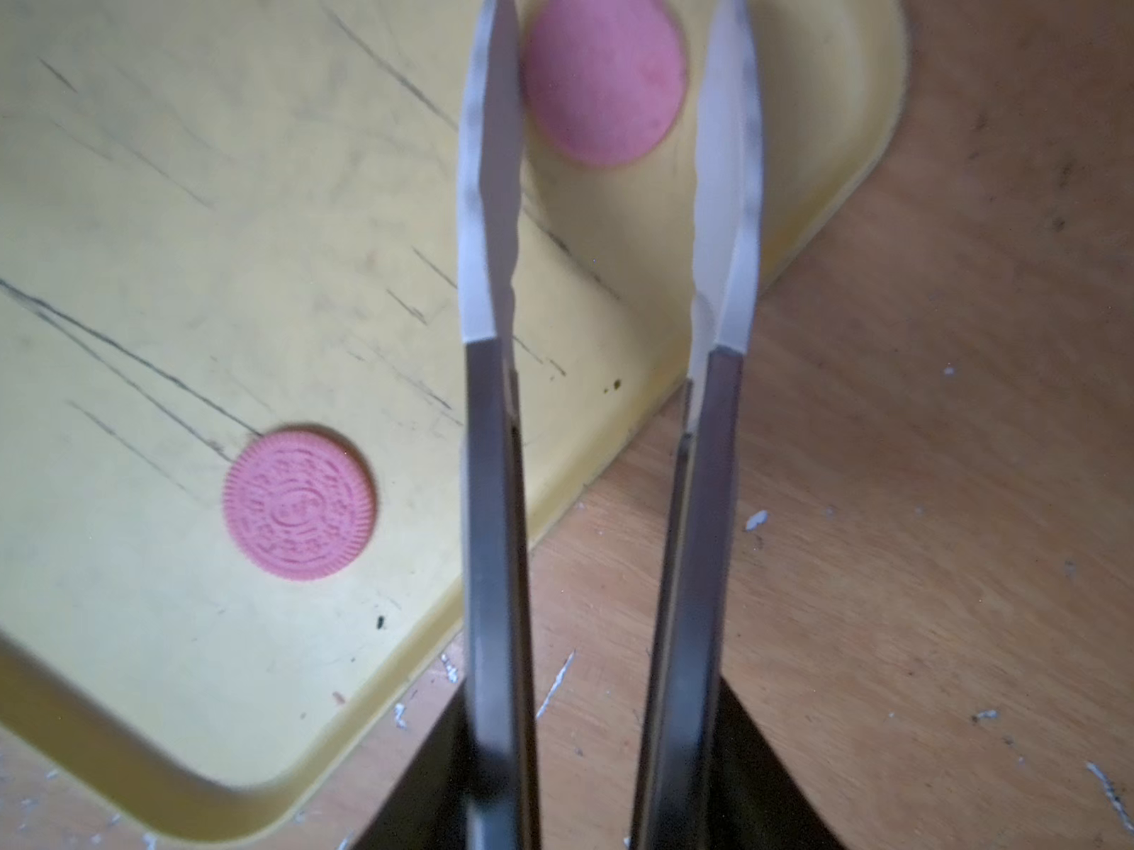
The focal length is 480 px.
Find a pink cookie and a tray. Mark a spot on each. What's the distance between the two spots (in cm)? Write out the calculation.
Pink cookie: at (299, 505), depth: about 14.0 cm
Tray: at (111, 220), depth: about 12.9 cm
Difference across the image: about 8.6 cm
Depth difference = 14.0 - 12.9 = 1.1 cm
Straight-line distance = sqrt(difference across the image^2 + depth difference^2) = sqrt(8.6^2 + 1.1^2) = 8.7 cm
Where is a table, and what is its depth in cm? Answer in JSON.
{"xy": [996, 442], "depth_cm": 15.0}
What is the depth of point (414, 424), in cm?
14.0
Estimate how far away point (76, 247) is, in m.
0.129
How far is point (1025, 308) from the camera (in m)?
0.145
